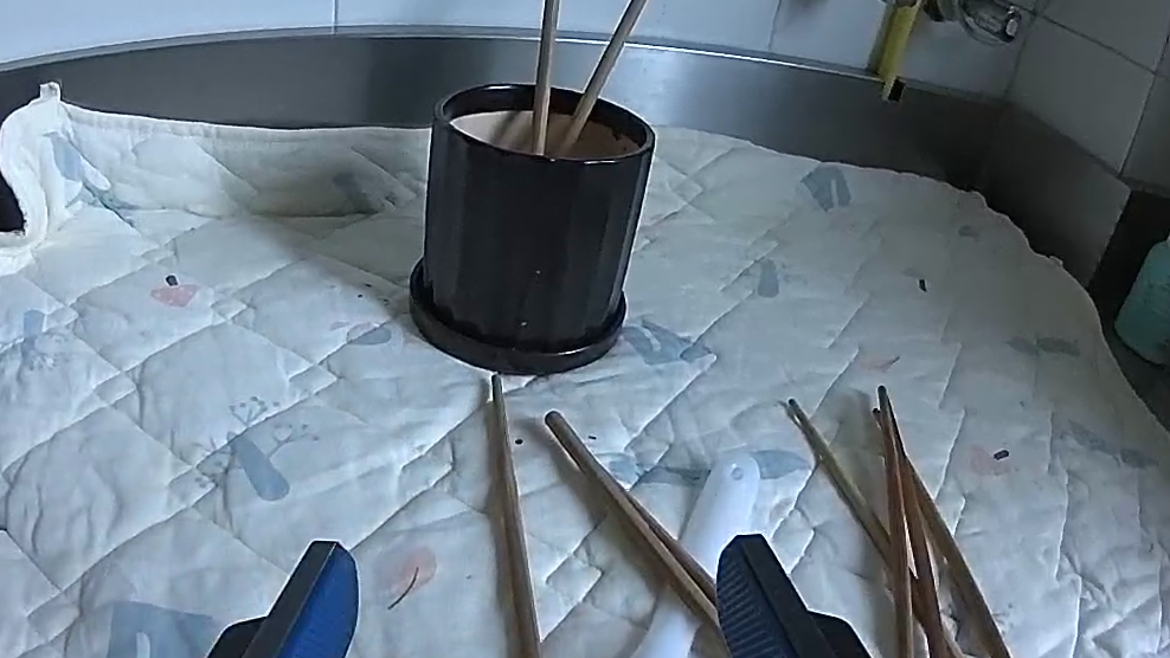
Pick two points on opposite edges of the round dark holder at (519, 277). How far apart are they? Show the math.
Physical span ≈ 9.5 cm
Opposite edges: (425, 212), (630, 248)
Apparent span = √((630 - 425)² + (248 - 212)²) = 208 px
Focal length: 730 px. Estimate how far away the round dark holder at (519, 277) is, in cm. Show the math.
Distance = focal length × physical span / apparent span = 730 × 9.5 / 208 = 33.3 cm
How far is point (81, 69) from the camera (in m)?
0.350
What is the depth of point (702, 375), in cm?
36.0
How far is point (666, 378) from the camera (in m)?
0.354
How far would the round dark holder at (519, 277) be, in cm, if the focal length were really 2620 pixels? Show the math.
Distance = focal length × physical span / apparent span = 2620 × 9.5 / 208 = 119.7 cm
